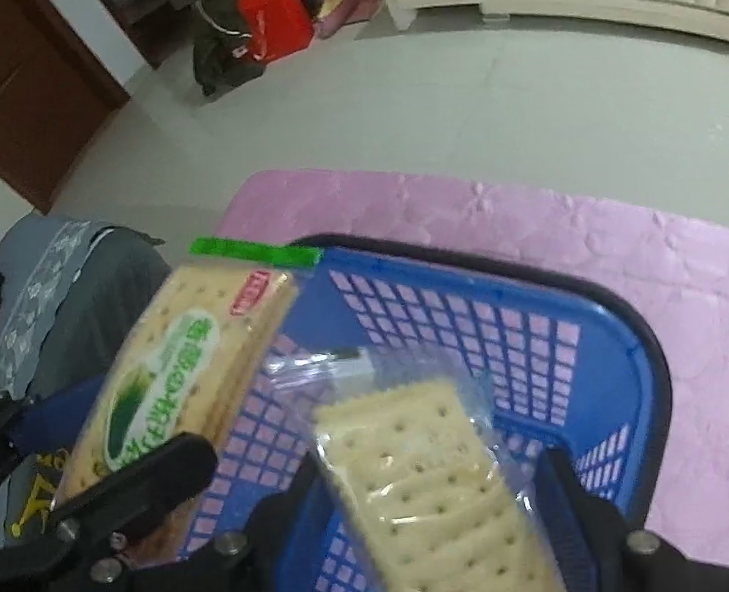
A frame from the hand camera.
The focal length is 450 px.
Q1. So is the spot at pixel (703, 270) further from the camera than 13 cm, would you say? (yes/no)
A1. yes

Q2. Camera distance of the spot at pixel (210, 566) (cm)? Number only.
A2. 7

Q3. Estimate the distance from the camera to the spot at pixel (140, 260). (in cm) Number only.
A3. 63

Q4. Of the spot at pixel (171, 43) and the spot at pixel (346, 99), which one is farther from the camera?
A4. spot at pixel (171, 43)

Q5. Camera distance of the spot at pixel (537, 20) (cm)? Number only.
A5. 115

